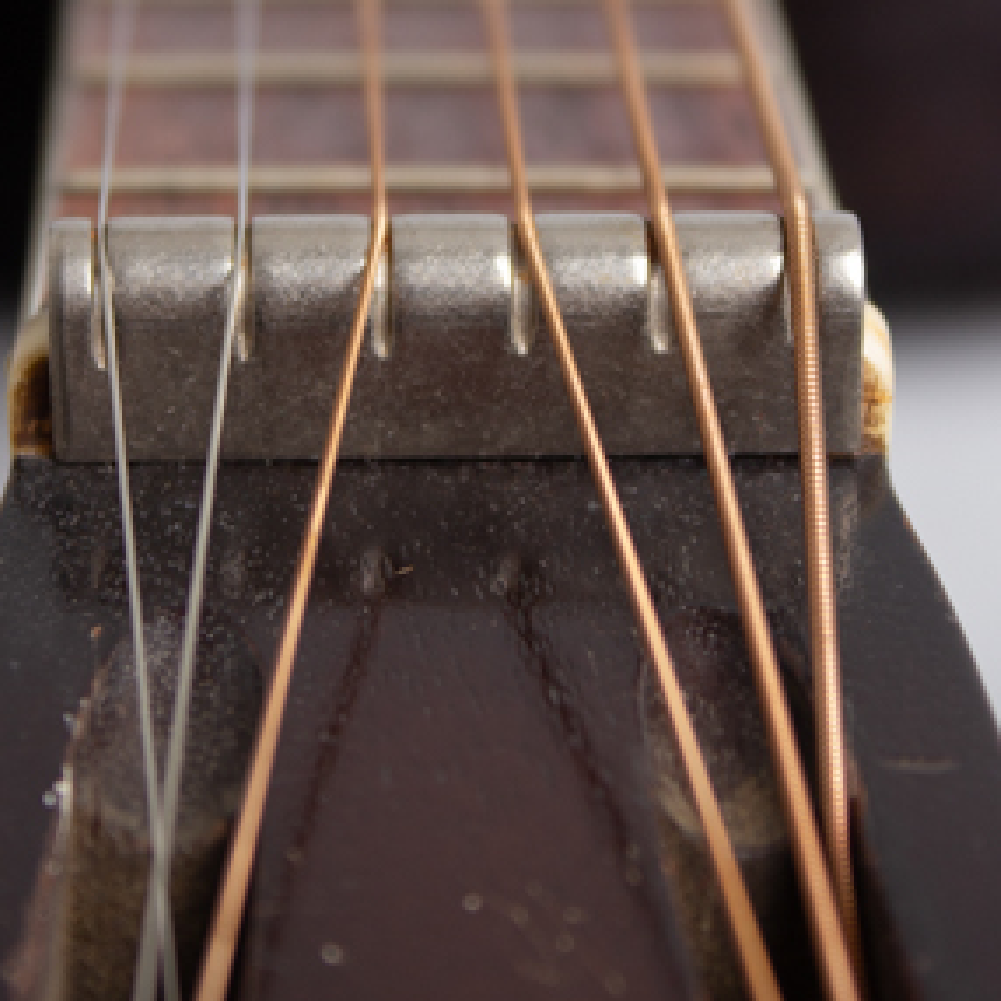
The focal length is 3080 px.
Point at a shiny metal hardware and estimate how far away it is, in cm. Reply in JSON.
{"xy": [442, 334], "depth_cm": 19.2}
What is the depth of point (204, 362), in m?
0.191
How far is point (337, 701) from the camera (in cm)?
17.5
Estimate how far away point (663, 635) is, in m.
0.179
